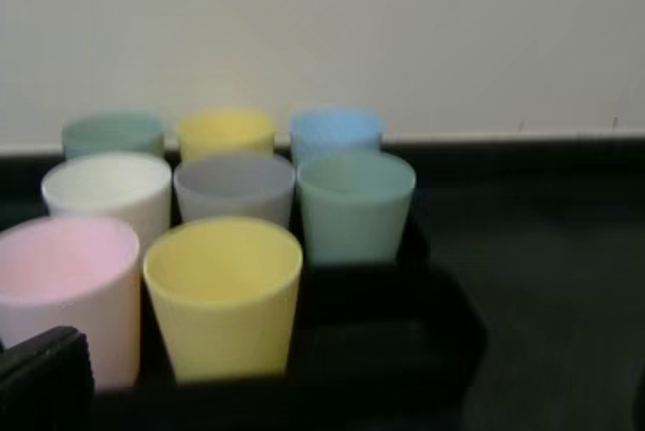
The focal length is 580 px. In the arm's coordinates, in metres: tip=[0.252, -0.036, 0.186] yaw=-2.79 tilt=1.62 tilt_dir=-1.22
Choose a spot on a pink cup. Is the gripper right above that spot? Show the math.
Pink cup: at (55, 268)
Spot straight below the gripper: below the image
Error right in the image: about -0.151 m
Error up in the image: about 0.174 m
Image right, in the arm's axes = (cos(yaw), sin(yaw)) = (cos(-2.79), sin(-2.79)) = (-0.939, -0.344)
Image up, in the arm's axes = (-sin(yaw), cos(yaw)) = (0.344, -0.939)
Move = error right * image right + error up * image up = -0.151 * (-0.939, -0.344) + 0.174 * (0.344, -0.939) = (0.202, -0.111) m
New position = tip + move = (0.252, -0.036) + (0.202, -0.111) = (0.454, -0.147) m
Distance to move = sqrt(0.202^2 + (-0.111)^2) = 0.230 m
Lined up (within 0.02 m)? 0.230 >= 0.02, so no
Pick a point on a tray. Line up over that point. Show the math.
Tray: at (390, 336)
Spot straight below the gripper: below the image
Error right in the image: about 0.027 m
Error up in the image: about 0.220 m
Image right, in the arm's axes = (cos(yaw), sin(yaw)) = (cos(-2.79), sin(-2.79)) = (-0.939, -0.344)
Image up, in the arm's axes = (-sin(yaw), cos(yaw)) = (0.344, -0.939)
Move = error right * image right + error up * image up = 0.027 * (-0.939, -0.344) + 0.220 * (0.344, -0.939) = (0.050, -0.216) m
New position = tip + move = (0.252, -0.036) + (0.050, -0.216) = (0.302, -0.252) m
Distance to move = sqrt(0.050^2 + (-0.216)^2) = 0.222 m
Already lined up (within 0.02 m)? 0.222 >= 0.02, so no
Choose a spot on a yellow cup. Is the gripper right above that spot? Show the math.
Yellow cup: at (225, 263)
Spot straight below the gripper: below the image
Error right in the image: about -0.068 m
Error up in the image: about 0.196 m
Image right, in the arm's axes = (cos(yaw), sin(yaw)) = (cos(-2.79), sin(-2.79)) = (-0.939, -0.344)
Image up, in the arm's axes = (-sin(yaw), cos(yaw)) = (0.344, -0.939)
Move = error right * image right + error up * image up = -0.068 * (-0.939, -0.344) + 0.196 * (0.344, -0.939) = (0.131, -0.161) m
New position = tip + move = (0.252, -0.036) + (0.131, -0.161) = (0.383, -0.197) m
Distance to move = sqrt(0.131^2 + (-0.161)^2) = 0.208 m
Lined up (within 0.02 m)? 0.208 >= 0.02, so no
